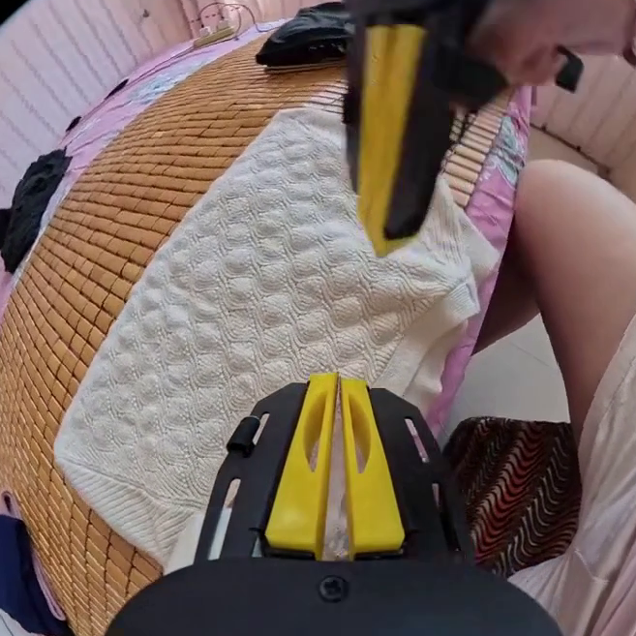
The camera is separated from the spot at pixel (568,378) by twenty centimetres.
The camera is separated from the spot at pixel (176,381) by twenty centimetres.
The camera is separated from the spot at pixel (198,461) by eighteen centimetres.
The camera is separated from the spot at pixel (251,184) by twenty-four centimetres.
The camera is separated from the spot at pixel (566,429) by twenty-two centimetres.
